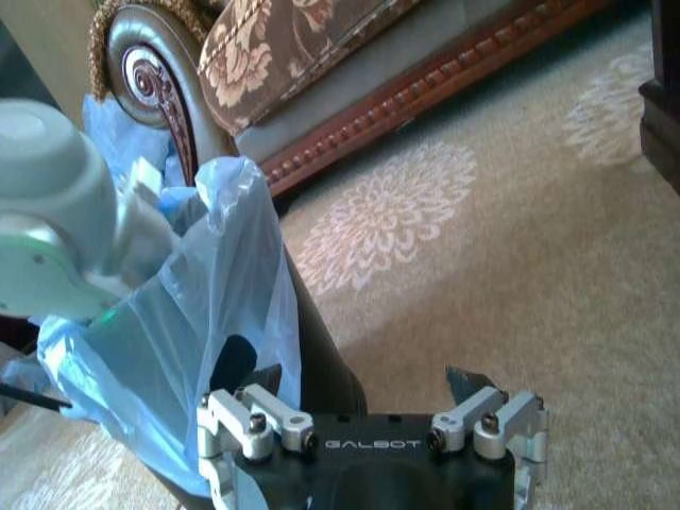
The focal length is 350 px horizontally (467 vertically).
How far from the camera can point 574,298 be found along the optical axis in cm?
38.9

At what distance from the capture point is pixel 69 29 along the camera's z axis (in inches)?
78.98

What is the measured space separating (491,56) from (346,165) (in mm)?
527

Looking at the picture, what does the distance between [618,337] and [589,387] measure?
54mm

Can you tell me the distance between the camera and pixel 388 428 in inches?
5.28

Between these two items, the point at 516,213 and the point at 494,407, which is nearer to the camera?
the point at 494,407

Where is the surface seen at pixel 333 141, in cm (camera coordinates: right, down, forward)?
(-2.8, -24.3, 93.7)

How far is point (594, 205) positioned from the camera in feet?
1.525

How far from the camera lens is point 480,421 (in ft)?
0.426

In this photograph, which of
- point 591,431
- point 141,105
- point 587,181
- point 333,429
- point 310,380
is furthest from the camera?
point 141,105

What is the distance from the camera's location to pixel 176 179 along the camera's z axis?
1324 mm

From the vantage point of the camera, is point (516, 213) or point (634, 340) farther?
point (516, 213)

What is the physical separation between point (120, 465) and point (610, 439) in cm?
77.7

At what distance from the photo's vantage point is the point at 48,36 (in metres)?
1.948

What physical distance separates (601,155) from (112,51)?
3.908 feet

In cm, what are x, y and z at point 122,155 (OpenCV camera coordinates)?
(-92.0, -33.0, 142.7)

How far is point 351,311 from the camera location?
1.986ft

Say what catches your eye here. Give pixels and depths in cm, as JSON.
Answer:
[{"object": "trash bin", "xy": [324, 356], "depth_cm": 39.5}]
